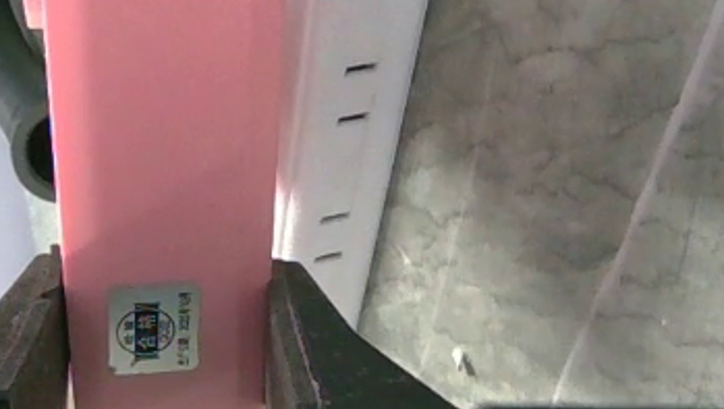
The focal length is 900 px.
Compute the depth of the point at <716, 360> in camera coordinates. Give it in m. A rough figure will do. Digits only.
0.16
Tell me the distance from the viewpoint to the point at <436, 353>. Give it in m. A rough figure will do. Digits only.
0.23
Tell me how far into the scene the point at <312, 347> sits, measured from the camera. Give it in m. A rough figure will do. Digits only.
0.10
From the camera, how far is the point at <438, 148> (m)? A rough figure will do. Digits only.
0.21
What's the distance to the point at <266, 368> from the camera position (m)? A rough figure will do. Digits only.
0.13
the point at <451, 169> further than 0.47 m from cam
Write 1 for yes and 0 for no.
0
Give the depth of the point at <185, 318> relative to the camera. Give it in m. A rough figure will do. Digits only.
0.13
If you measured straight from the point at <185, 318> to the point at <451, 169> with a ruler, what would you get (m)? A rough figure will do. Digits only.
0.09
